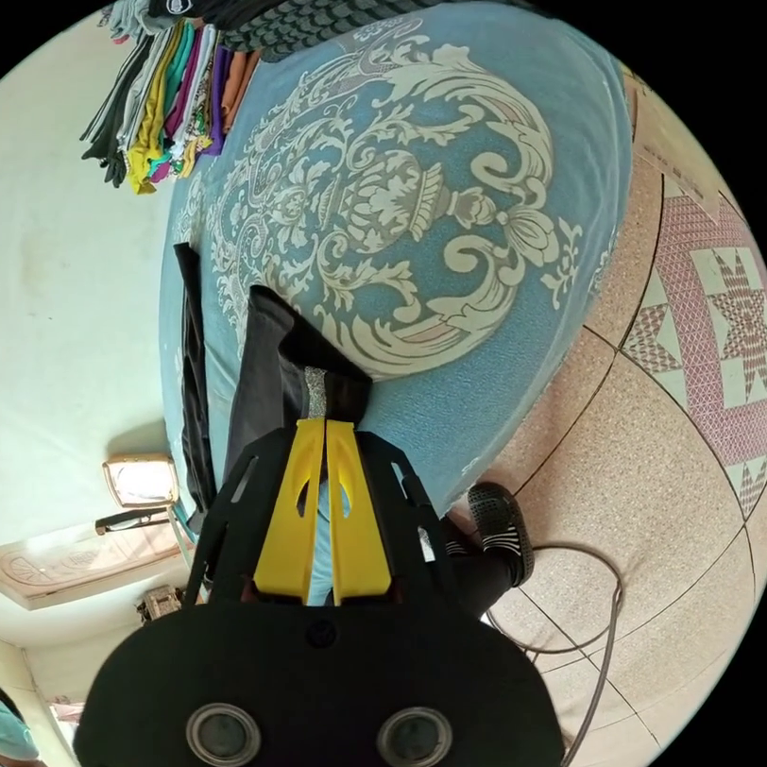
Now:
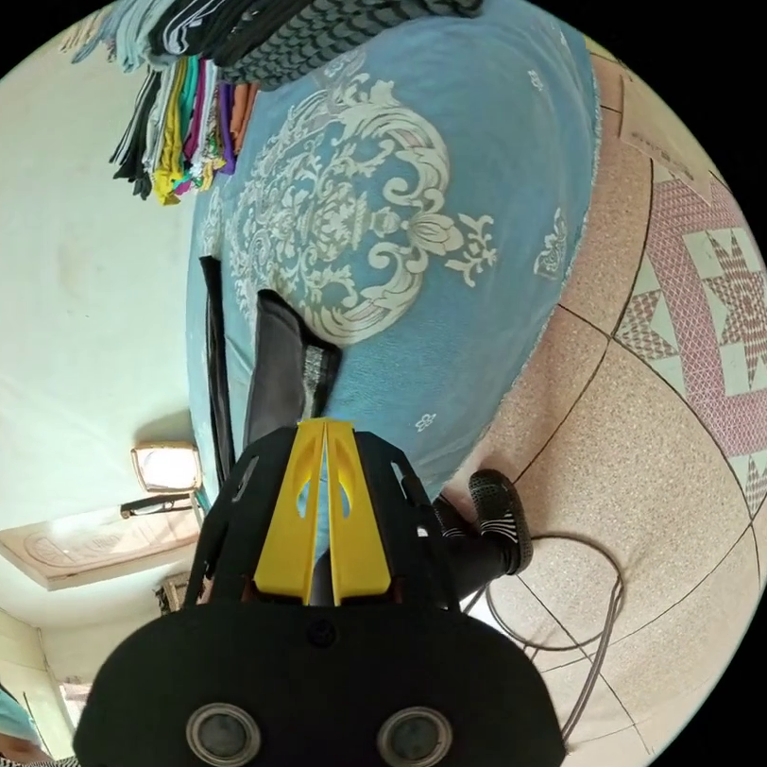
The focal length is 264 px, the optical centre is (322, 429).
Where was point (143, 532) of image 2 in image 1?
[120, 547]
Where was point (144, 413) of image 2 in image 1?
[116, 424]
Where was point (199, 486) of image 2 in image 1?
[176, 500]
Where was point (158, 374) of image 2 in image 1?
[129, 382]
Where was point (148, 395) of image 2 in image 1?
[119, 405]
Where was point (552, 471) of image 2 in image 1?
[554, 483]
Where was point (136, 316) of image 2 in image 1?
[104, 319]
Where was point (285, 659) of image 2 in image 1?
on the gripper
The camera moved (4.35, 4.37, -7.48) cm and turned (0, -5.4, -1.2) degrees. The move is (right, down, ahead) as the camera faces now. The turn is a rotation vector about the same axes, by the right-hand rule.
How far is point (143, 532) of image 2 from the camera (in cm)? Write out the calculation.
Match in image 1: (120, 547)
Lens distortion: too large to triangulate
Depth ≈ 195.2 cm
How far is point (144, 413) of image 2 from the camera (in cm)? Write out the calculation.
Match in image 1: (116, 424)
Lens distortion: too large to triangulate
Depth ≈ 125.9 cm
